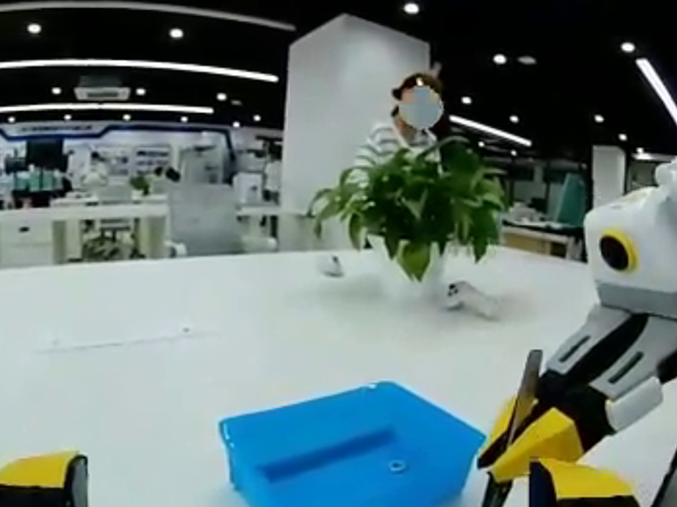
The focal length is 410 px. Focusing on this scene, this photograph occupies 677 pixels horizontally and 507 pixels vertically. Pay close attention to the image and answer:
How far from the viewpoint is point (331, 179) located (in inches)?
123.07

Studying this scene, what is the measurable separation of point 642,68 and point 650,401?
14.746ft

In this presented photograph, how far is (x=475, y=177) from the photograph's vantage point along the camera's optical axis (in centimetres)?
75.9

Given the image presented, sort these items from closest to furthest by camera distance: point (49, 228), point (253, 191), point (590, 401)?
1. point (590, 401)
2. point (49, 228)
3. point (253, 191)

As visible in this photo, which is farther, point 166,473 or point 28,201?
point 28,201

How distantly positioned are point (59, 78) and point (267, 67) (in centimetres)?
280.6

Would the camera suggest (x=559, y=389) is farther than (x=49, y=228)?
No

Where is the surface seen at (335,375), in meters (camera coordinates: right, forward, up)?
(-0.003, 0.480, -0.147)

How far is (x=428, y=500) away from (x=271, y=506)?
0.12m

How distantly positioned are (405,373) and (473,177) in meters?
0.43

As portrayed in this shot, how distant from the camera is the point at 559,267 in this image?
4.530ft

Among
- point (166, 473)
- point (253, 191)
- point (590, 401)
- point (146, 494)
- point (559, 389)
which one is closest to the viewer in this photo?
point (590, 401)

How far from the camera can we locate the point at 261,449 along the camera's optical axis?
0.29 meters

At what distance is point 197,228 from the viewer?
2181mm

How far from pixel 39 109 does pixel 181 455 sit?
5.79 meters

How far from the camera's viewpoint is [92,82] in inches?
167.11

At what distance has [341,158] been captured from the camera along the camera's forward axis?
120.18 inches

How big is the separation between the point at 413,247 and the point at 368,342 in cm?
22.7

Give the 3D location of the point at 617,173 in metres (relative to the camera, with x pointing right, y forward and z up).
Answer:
(3.767, 4.544, 1.088)

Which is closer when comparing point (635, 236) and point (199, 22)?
point (635, 236)

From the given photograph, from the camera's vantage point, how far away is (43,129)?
13.869 feet

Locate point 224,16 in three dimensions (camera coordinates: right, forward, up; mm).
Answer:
(-1031, 3286, 2236)

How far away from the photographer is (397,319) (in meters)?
0.71
